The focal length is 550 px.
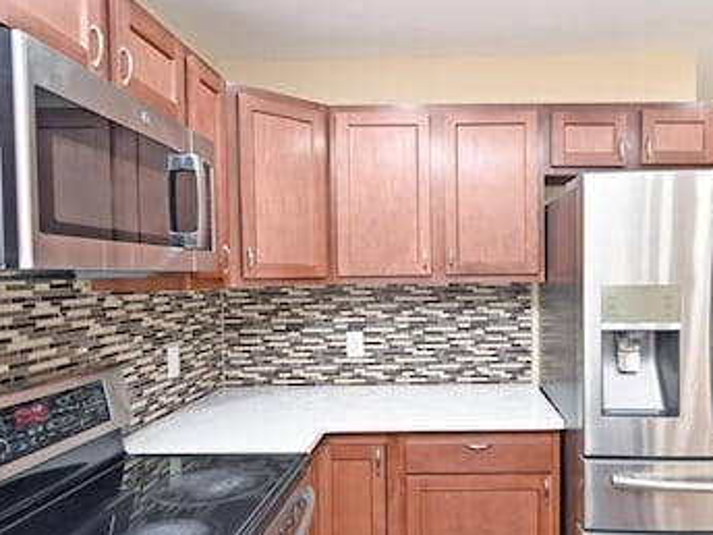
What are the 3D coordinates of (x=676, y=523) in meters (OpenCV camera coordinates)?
(1.03, 0.82, 1.58)

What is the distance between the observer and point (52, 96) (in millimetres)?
1064

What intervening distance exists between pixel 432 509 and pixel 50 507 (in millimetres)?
1204

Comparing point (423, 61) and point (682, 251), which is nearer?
point (682, 251)

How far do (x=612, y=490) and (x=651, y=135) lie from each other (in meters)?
1.52

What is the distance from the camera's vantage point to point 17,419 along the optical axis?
4.56ft

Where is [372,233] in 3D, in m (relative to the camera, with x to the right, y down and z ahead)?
(0.09, -0.14, 2.43)

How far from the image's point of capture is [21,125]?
98 centimetres

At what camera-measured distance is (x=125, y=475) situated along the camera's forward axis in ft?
5.30

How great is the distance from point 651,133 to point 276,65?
1.77 metres

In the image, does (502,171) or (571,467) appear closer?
(571,467)

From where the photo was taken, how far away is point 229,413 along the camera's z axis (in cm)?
230

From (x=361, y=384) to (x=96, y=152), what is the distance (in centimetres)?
181

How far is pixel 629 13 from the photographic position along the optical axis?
206 cm

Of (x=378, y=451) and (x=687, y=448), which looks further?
(x=378, y=451)

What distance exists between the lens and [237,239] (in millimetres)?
2118

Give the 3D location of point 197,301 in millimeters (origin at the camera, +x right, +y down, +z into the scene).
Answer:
(-676, 161, 2600)

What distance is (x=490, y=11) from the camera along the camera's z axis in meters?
2.12

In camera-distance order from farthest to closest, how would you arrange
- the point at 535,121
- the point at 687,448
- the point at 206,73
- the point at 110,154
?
the point at 535,121 → the point at 206,73 → the point at 687,448 → the point at 110,154

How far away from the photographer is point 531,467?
1.93 metres

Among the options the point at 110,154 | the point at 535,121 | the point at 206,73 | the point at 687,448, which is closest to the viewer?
the point at 110,154

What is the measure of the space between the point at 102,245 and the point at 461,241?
5.07 ft

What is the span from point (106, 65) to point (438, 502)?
67.1 inches
